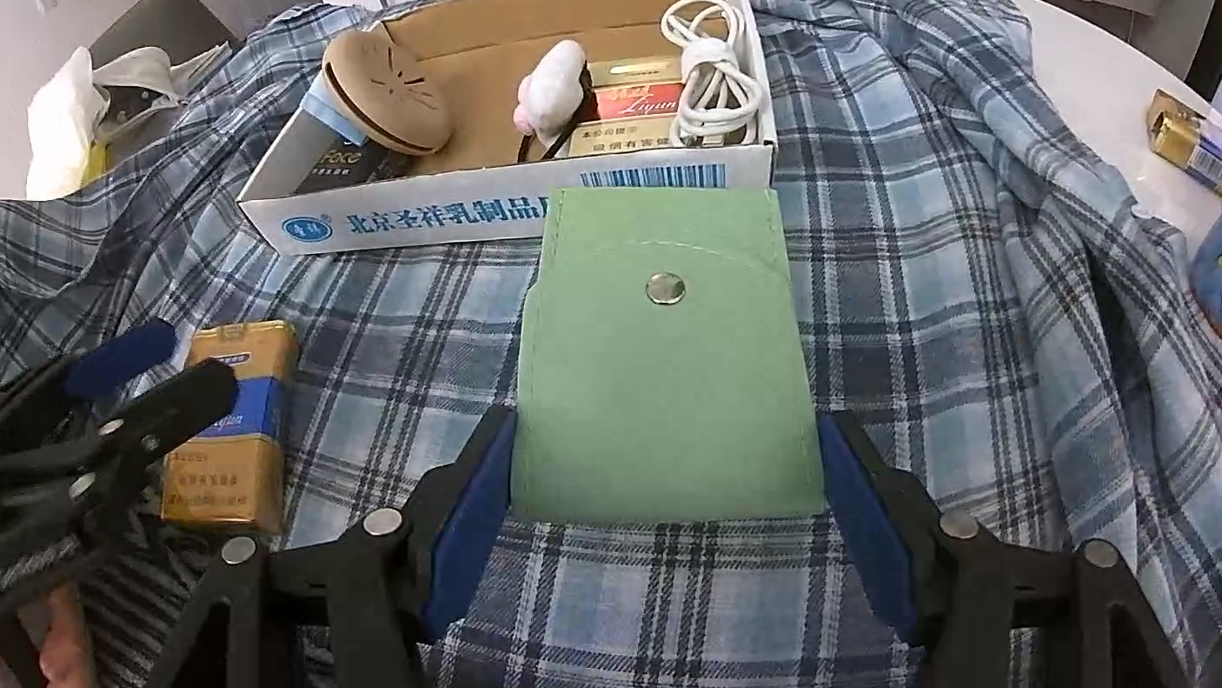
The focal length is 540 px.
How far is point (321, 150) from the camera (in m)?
0.25
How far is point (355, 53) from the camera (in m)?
0.20
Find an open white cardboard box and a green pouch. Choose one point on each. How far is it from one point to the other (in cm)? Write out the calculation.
Open white cardboard box: pixel (527, 197), depth ≈ 18.6 cm
Green pouch: pixel (663, 367), depth ≈ 12.3 cm
Offset in the image plane ≈ 7.0 cm
Depth offset = 18.6 - 12.3 = 6.3 cm
Total distance = √(offset in the image plane² + depth offset²) = √(7.0² + 6.3²) = 9.4 cm
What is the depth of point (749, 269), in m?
0.14
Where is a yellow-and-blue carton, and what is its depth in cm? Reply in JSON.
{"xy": [231, 471], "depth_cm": 13.4}
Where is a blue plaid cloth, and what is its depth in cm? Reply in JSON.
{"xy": [927, 263], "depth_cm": 17.8}
